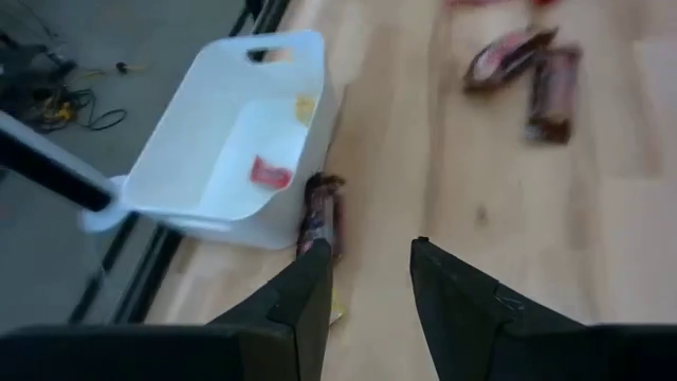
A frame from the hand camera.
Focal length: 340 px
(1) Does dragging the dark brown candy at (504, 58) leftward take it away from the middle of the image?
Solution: no
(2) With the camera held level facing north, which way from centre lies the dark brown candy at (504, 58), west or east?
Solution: east
